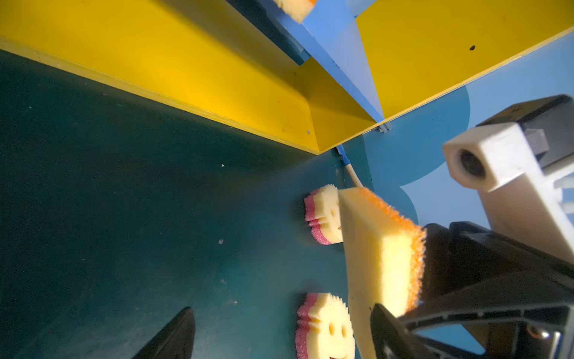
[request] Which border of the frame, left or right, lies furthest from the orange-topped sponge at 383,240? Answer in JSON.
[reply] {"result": "left"}
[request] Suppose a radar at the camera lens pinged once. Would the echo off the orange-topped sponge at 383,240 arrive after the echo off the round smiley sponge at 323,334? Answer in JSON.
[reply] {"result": "no"}
